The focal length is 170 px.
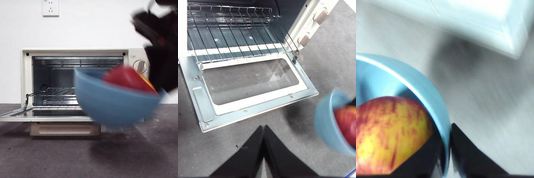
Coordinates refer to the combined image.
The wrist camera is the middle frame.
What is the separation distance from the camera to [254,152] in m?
0.084

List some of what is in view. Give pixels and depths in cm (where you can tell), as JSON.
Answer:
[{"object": "wire rack", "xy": [235, 35]}, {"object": "oven door", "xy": [250, 91], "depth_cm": 40.8}, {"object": "bowl", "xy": [328, 125], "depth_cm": 30.3}]

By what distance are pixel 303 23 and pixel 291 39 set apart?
57 millimetres

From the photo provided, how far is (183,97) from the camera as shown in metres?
0.338

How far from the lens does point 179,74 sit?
36.3 centimetres

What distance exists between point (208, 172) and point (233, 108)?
0.115m

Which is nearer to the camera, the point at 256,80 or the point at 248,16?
the point at 256,80

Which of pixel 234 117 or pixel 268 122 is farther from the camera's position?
pixel 268 122

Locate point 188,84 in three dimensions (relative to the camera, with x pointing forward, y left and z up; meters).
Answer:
(0.312, 0.147, 0.008)

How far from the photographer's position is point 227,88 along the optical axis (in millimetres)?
389

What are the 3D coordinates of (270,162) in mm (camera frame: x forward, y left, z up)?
(84, -2, -37)

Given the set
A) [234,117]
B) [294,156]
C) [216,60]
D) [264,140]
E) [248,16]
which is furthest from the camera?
[248,16]

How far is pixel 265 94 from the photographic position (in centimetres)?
37.1

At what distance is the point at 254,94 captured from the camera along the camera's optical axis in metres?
0.409

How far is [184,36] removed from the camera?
295 millimetres

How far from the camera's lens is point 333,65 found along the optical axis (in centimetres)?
60.2

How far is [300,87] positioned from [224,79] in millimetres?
186

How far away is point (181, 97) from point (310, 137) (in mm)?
298
